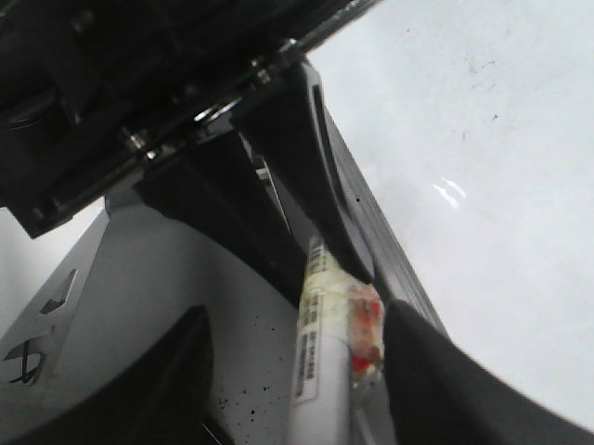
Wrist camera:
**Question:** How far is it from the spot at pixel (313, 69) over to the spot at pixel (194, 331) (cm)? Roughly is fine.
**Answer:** 8 centimetres

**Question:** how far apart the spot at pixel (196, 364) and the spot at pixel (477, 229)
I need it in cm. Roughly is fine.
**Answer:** 21 centimetres

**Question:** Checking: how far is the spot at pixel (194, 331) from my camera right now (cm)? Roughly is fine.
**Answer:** 10 centimetres

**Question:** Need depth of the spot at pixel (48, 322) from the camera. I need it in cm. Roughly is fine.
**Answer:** 47 centimetres

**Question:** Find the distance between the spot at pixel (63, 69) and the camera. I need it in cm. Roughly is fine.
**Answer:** 12 centimetres

